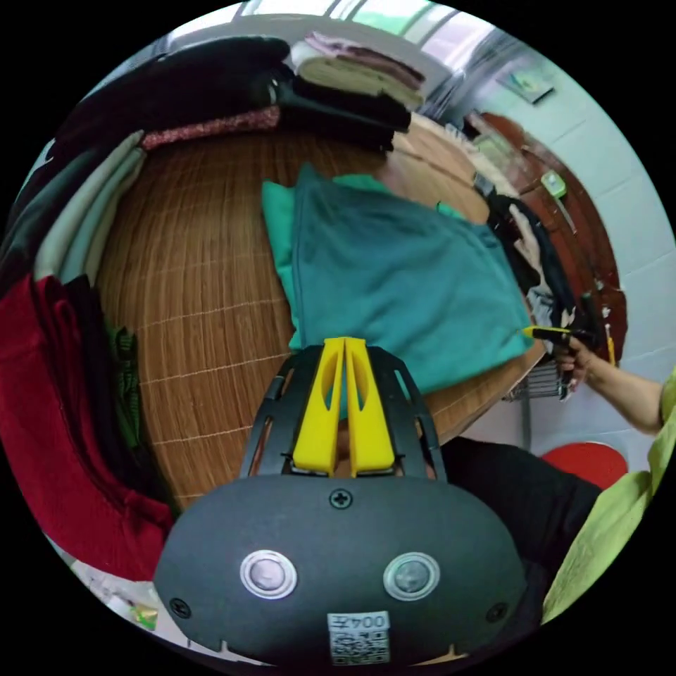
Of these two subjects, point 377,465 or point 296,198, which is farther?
point 296,198

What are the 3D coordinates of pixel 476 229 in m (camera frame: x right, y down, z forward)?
(0.467, -0.402, 0.526)

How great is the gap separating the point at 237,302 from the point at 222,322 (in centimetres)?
3.8

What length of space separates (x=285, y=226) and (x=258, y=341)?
191 millimetres

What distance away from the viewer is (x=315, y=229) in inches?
11.50

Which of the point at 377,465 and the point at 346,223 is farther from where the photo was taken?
the point at 346,223

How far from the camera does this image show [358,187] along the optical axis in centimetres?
37.4

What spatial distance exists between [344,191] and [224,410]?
462mm

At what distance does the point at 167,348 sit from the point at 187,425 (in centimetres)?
11.3

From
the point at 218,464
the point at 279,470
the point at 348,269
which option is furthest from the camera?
the point at 348,269

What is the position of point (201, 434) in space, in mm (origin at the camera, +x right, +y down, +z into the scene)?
(-192, 121, 216)

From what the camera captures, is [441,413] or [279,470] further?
[441,413]

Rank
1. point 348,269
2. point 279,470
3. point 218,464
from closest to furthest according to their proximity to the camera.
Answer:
point 279,470, point 218,464, point 348,269

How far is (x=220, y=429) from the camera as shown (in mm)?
227

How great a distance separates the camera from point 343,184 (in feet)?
1.181

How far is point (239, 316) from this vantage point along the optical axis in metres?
0.267

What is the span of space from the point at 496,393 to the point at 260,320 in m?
0.591

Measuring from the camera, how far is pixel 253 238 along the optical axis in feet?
0.966

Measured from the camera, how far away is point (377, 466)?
62 millimetres

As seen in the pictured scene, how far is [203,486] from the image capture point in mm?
197

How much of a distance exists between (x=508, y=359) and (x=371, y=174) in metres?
0.655

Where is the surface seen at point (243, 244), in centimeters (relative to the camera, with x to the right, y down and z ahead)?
(-16.7, -17.0, 28.7)

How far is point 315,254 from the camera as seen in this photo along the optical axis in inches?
11.20
